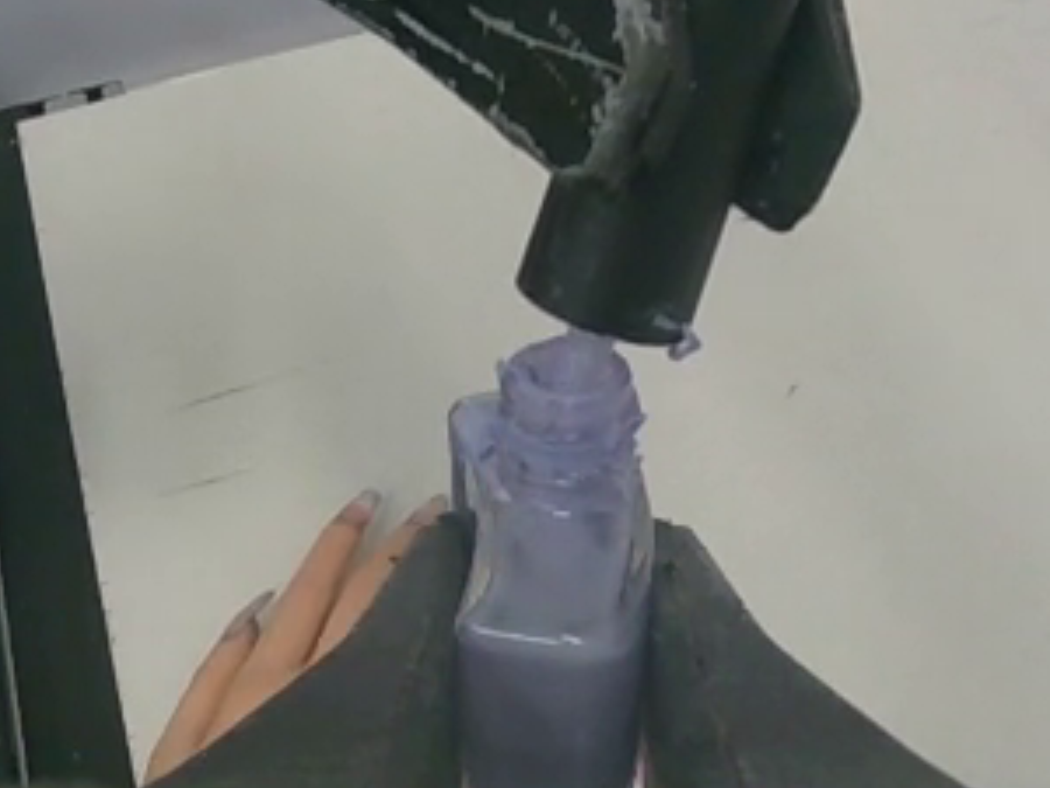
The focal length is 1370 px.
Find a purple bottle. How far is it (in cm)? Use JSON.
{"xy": [551, 667], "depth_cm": 11.7}
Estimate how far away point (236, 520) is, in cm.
51.1
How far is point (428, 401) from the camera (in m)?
0.544
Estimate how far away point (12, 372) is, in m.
0.564
